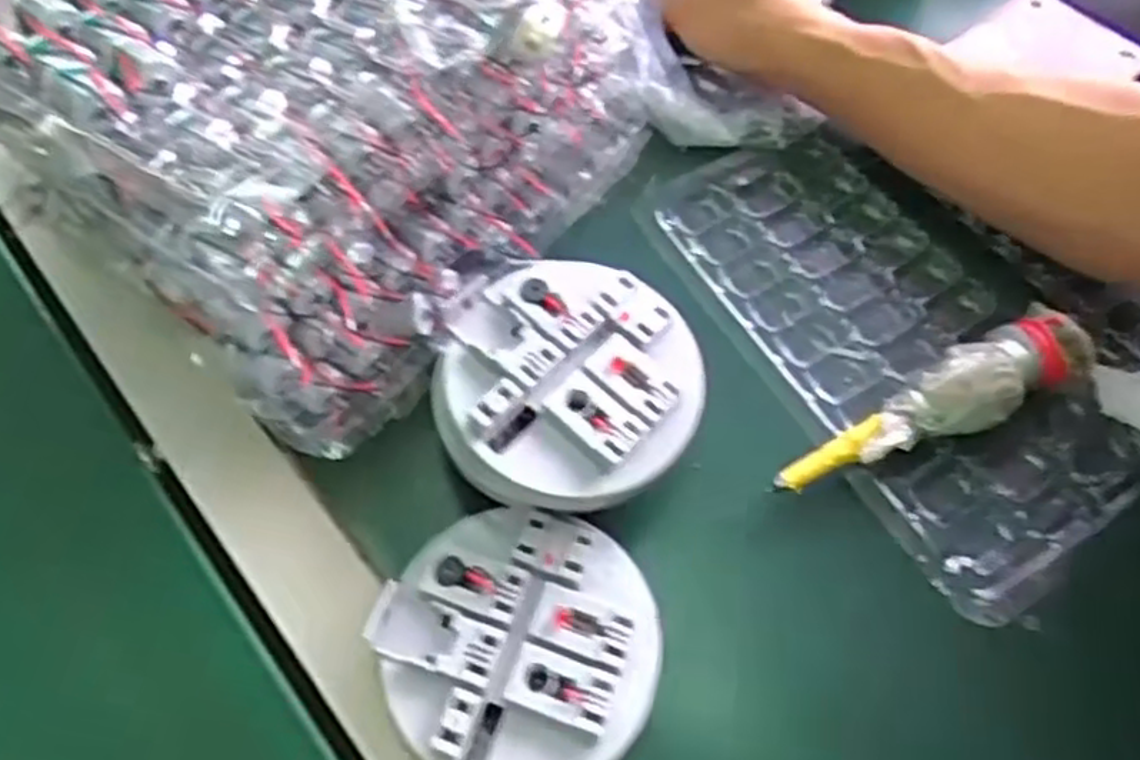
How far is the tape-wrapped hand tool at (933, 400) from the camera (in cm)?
38.6
